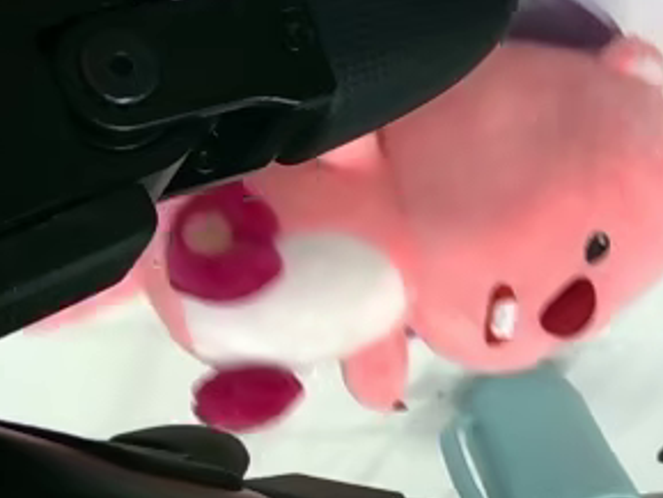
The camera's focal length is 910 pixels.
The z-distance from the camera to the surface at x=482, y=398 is 50.9 cm.
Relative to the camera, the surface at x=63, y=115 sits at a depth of 8.3 cm.
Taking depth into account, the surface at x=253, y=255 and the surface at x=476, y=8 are 15.3 cm apart.
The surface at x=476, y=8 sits 11.1 cm from the camera.
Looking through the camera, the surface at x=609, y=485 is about 46.5 cm away.
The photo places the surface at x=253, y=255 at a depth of 25.5 cm.
